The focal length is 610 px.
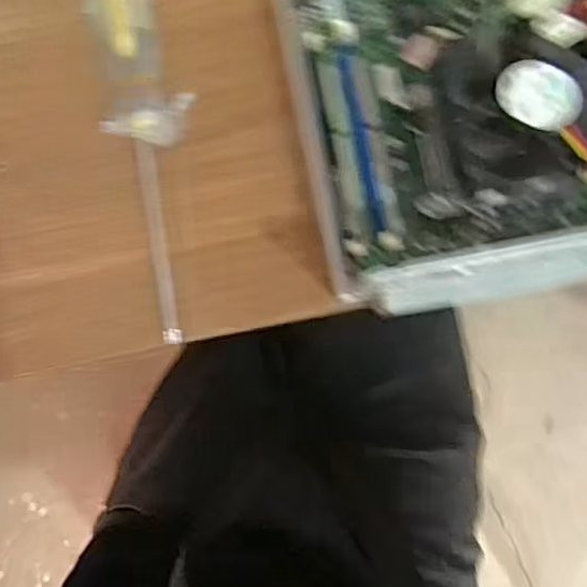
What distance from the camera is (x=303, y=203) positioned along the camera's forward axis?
1.357 ft

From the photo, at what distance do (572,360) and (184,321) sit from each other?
0.923 m

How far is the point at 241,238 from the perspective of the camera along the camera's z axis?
40.8 centimetres

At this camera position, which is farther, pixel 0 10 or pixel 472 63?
pixel 0 10

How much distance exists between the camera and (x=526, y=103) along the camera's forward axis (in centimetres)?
35.3

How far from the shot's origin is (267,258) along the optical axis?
40.8 cm

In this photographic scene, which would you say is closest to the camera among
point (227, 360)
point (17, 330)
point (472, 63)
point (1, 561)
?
point (472, 63)

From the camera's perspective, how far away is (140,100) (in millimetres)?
393

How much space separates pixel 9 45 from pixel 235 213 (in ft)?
0.702

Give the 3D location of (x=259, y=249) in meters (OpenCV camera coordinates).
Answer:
(-0.027, -0.030, 0.409)

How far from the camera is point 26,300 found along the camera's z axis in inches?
15.78

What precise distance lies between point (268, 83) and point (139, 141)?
0.099 m

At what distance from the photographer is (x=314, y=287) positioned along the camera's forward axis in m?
0.406

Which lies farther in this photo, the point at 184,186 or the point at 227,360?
the point at 227,360

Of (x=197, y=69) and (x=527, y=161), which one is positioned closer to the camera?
(x=527, y=161)

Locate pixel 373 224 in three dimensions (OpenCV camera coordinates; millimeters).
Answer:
(47, -46, 408)

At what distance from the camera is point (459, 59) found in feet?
1.188

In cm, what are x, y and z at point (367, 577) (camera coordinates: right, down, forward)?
(4.6, 20.0, 45.0)

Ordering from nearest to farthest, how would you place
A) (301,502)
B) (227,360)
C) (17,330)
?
(17,330) < (301,502) < (227,360)

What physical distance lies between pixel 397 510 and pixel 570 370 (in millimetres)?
778

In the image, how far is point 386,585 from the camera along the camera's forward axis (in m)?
0.448

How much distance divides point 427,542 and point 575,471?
76.0 centimetres

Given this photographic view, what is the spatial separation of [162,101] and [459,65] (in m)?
0.184
